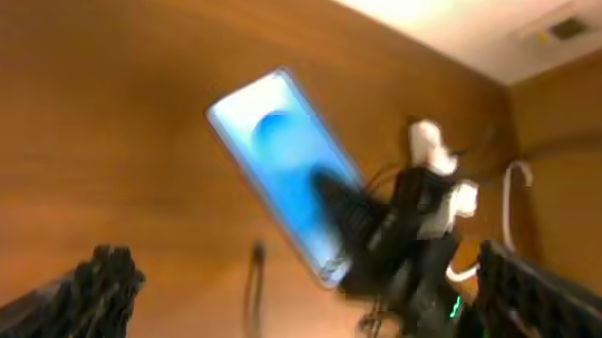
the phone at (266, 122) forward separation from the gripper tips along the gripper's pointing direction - 18.6 cm
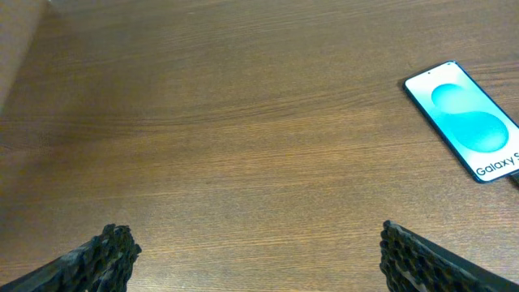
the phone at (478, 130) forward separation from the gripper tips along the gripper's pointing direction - 21.9 cm
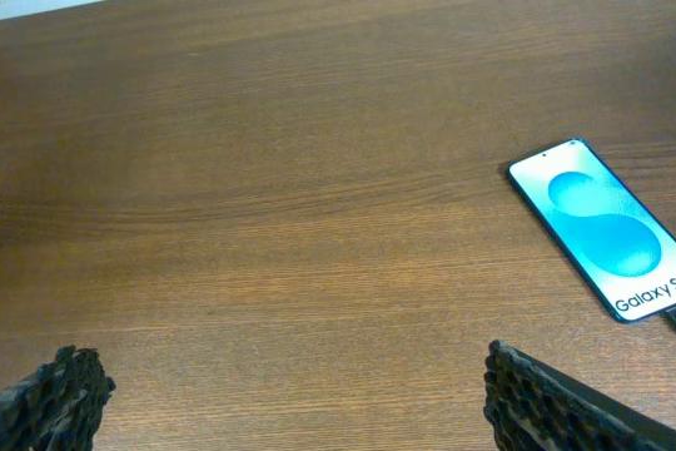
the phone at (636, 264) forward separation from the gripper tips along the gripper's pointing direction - 20.1 cm
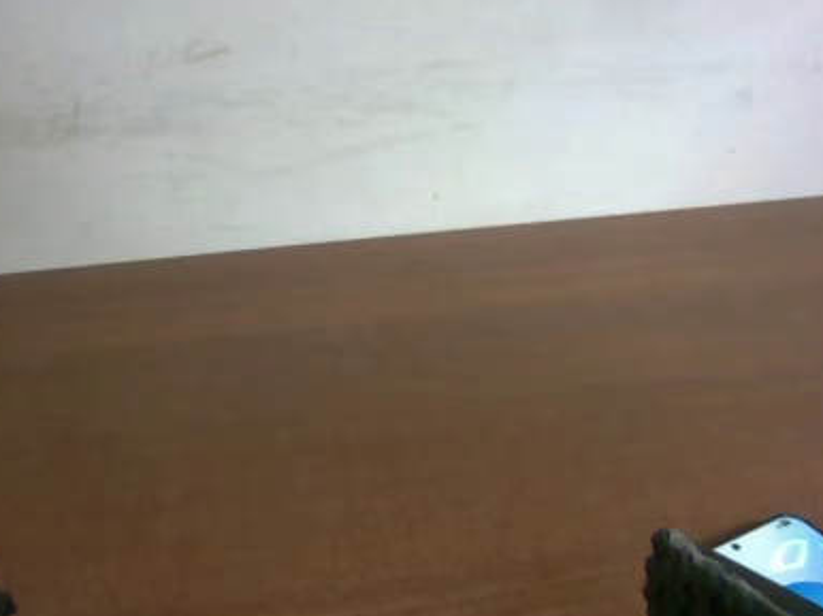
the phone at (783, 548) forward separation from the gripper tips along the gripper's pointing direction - 15.1 cm
